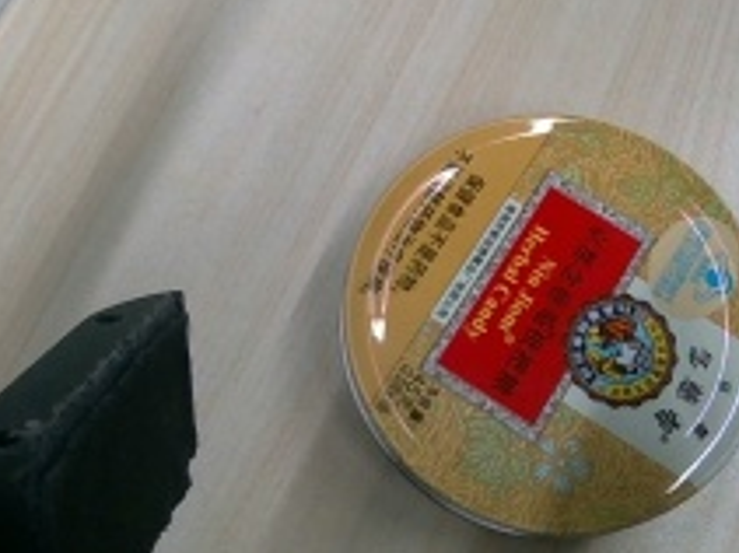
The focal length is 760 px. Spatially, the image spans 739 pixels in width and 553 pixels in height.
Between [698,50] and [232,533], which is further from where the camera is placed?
[698,50]

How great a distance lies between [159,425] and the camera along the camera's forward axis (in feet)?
0.276

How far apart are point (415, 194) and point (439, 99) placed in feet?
0.129

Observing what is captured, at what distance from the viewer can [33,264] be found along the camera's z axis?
149mm

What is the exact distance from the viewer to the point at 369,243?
0.411ft

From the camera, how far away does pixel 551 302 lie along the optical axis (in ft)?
0.400

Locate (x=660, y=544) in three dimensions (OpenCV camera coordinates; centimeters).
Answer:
(5.3, 4.9, 13.4)

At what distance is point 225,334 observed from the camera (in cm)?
14.5

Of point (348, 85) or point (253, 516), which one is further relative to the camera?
point (348, 85)

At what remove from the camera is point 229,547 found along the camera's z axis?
13.5 cm

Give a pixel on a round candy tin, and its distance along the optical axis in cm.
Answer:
(555, 323), 12.1 cm

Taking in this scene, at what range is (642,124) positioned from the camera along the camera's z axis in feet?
0.513

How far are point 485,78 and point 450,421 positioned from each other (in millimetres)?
78

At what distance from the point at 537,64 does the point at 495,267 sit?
5.9 centimetres

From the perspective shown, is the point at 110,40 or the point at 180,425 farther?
the point at 110,40

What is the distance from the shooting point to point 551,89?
0.521ft

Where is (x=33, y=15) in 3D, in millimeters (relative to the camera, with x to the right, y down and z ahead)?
(-70, -55, 164)

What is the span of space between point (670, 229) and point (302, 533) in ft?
0.273
